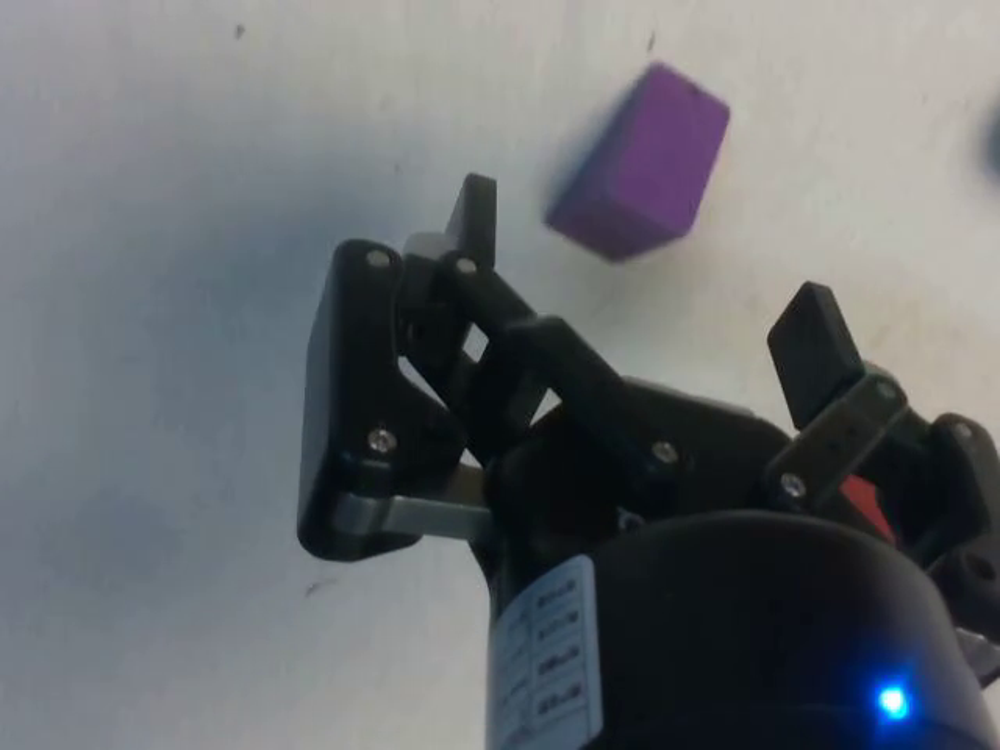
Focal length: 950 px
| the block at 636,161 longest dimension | 2.2 in |
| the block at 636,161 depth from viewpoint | 10.3 in |
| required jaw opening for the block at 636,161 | 1.4 in |
